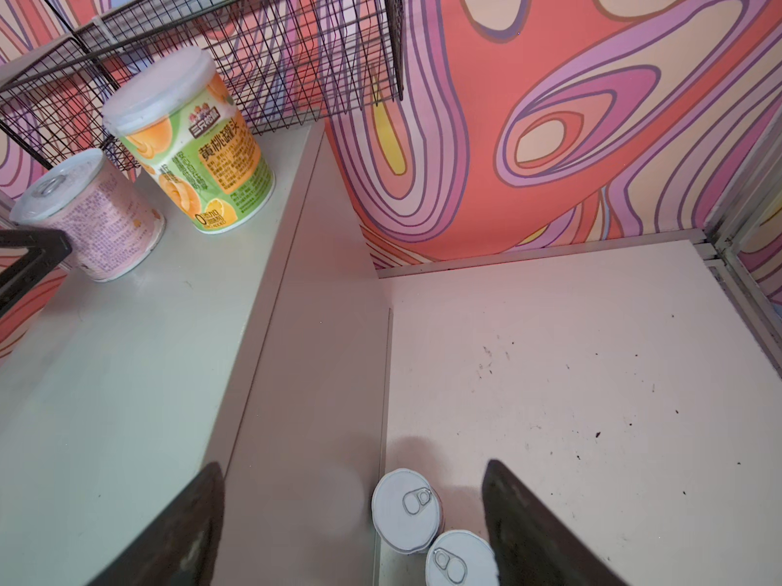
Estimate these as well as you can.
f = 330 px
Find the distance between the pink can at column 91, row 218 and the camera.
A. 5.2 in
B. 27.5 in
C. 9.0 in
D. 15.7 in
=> C
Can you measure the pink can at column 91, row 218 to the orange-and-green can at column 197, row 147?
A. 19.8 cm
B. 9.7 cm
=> B
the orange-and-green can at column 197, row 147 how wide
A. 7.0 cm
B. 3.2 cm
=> A
